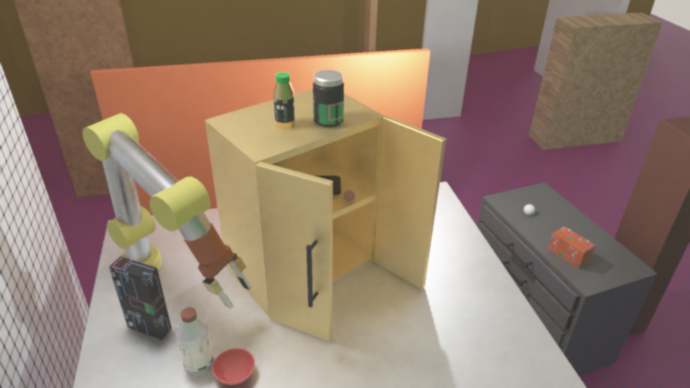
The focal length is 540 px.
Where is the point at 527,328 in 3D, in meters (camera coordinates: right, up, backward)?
(0.424, -0.313, -1.267)

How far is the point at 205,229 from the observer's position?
1.072m

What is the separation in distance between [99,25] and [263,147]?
174.5cm

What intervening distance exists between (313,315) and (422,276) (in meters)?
0.304

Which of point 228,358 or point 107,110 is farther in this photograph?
point 107,110

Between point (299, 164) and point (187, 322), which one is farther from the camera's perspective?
point (299, 164)

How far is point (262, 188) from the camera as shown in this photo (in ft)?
3.460

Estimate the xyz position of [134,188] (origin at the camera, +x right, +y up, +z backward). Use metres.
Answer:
(-0.491, 0.013, -1.267)

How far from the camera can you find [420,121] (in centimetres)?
196.0

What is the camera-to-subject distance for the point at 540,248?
1.883 metres

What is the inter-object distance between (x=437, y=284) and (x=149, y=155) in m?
0.757

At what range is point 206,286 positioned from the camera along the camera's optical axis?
1132 mm

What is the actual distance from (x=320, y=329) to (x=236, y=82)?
882mm

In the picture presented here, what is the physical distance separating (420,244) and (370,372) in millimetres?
320

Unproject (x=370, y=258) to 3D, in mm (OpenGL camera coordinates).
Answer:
(68, -169, -1433)

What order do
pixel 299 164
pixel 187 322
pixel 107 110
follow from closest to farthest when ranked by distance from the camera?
pixel 187 322
pixel 299 164
pixel 107 110

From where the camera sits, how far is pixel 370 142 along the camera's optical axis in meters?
1.258

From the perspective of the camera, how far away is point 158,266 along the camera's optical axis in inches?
55.11

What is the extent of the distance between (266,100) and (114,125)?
681mm

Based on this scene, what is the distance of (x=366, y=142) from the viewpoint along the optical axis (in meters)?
1.270

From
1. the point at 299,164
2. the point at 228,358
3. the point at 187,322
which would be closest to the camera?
the point at 187,322

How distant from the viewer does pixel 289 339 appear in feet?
4.033
